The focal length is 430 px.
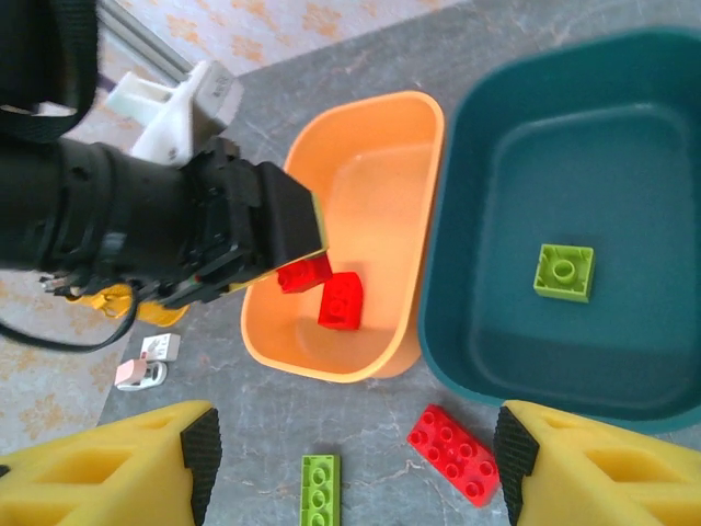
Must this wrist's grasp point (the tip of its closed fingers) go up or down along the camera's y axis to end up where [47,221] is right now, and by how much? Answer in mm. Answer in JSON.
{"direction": "up", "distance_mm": 49}

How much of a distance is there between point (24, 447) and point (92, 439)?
65.5cm

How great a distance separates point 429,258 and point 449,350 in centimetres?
6.5

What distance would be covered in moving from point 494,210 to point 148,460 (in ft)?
1.064

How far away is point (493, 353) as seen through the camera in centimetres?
30.7

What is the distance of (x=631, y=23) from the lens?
0.342 metres

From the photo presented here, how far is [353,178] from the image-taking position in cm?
44.6

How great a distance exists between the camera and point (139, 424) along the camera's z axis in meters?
0.077

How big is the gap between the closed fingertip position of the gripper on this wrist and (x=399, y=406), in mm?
258

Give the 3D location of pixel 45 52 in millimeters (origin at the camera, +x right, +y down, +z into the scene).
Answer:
(-101, -68, 139)

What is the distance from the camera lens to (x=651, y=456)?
0.220 feet

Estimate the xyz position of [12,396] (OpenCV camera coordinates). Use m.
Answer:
(-0.435, 0.174, 0.539)

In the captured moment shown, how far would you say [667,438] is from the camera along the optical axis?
24.1 cm

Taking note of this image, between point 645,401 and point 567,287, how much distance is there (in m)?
0.078

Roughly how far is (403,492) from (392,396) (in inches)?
2.70

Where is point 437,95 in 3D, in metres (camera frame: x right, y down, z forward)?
(0.083, -0.165, 0.430)

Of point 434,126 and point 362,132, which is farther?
point 362,132

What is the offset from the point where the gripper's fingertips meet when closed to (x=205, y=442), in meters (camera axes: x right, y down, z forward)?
(-0.030, 0.001, -0.008)

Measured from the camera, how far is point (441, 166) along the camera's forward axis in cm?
31.2

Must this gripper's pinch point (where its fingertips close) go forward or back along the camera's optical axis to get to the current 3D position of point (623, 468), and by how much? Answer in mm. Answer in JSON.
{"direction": "back", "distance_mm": 23}

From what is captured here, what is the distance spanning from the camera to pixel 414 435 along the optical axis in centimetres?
30.1

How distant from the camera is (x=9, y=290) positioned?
20.86 inches

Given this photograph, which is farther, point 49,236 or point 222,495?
point 222,495

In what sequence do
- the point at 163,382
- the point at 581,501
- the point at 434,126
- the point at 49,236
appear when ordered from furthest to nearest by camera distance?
the point at 163,382 → the point at 434,126 → the point at 49,236 → the point at 581,501

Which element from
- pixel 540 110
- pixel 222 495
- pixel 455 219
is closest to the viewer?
pixel 455 219

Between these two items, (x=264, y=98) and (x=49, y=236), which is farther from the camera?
(x=264, y=98)

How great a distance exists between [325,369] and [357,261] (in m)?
0.106
